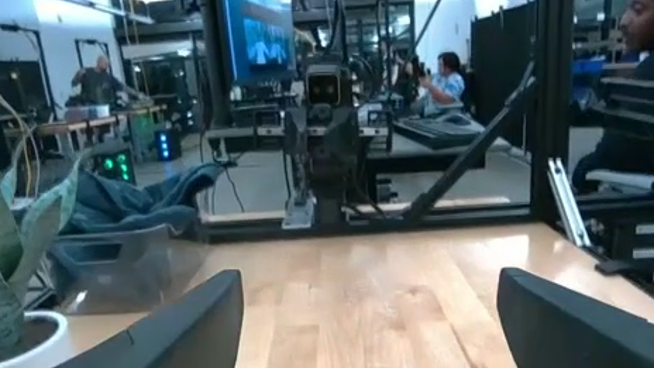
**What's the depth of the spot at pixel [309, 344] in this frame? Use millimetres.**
It's 460 mm away.

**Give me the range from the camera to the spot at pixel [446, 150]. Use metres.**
I'd estimate 1.180 m.

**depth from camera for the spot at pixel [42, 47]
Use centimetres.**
Roughly 470.2 cm from the viewpoint.

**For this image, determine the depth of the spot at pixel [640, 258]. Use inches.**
The camera is 30.8 in from the spot at pixel [640, 258].

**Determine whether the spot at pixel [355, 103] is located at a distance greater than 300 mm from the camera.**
Yes

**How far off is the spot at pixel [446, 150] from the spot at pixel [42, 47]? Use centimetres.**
Close to 496.1 cm.

